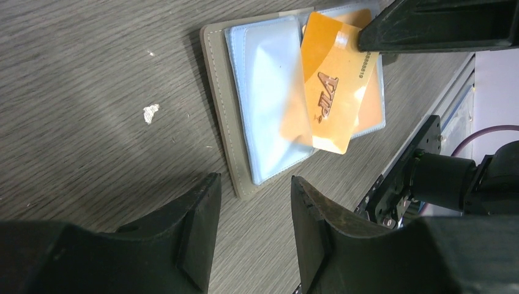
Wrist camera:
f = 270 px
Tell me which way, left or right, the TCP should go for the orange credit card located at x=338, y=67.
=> Right.
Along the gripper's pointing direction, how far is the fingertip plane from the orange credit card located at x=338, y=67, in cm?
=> 7.5 centimeters.
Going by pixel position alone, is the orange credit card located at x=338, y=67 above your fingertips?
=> Yes.
